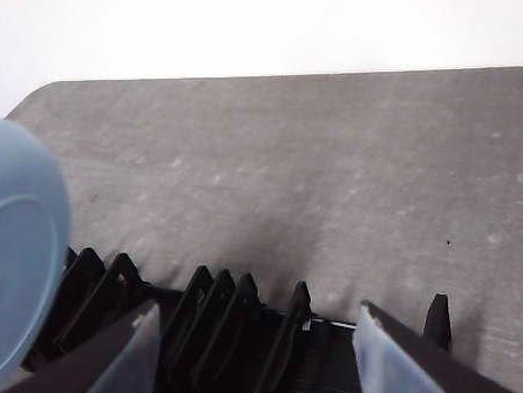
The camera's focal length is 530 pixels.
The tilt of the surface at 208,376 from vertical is 11 degrees.
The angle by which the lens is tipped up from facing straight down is 48 degrees.
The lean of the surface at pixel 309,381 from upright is 87 degrees.
